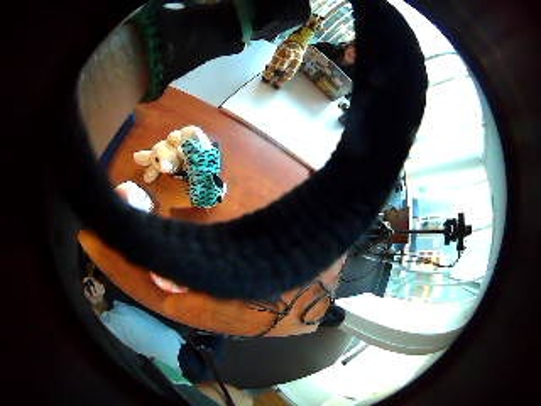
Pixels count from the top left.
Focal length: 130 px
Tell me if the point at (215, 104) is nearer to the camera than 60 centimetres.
yes
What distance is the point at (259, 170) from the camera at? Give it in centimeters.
37.1
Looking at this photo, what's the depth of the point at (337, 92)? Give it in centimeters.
53.1
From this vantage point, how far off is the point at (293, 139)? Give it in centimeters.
42.6
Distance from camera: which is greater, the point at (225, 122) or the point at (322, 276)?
point at (322, 276)
